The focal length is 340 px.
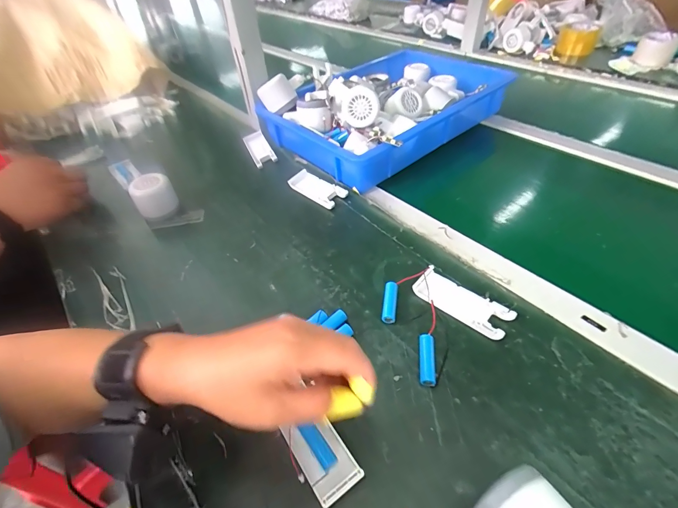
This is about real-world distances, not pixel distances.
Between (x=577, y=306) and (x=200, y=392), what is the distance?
1.258 feet

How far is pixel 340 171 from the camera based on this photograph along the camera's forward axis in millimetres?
535

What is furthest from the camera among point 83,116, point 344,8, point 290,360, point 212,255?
point 344,8

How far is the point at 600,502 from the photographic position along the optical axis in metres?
0.257

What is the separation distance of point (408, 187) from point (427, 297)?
0.248 metres

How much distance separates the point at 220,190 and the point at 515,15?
97.3 centimetres

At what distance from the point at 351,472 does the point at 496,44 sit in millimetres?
1113

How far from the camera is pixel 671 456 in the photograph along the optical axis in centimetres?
27.1

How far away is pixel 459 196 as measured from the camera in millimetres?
626

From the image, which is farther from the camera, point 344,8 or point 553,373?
point 344,8

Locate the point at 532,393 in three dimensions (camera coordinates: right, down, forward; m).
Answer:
(0.180, 0.130, 0.314)

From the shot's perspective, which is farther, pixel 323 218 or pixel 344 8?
pixel 344 8

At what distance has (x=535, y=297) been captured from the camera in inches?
15.06

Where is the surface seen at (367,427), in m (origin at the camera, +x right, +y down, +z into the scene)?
(0.026, 0.157, 0.305)

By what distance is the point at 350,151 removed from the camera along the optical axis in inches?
19.22

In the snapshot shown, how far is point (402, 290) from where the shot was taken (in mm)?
396

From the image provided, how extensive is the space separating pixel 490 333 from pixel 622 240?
34.4 centimetres

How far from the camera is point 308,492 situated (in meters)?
0.275

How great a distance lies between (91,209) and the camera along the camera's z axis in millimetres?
528

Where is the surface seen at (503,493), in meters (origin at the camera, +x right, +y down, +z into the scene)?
(0.108, 0.157, 0.221)

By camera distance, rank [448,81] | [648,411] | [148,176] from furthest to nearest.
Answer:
[448,81], [148,176], [648,411]

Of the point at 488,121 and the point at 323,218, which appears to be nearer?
the point at 323,218

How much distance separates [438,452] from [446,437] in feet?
0.048
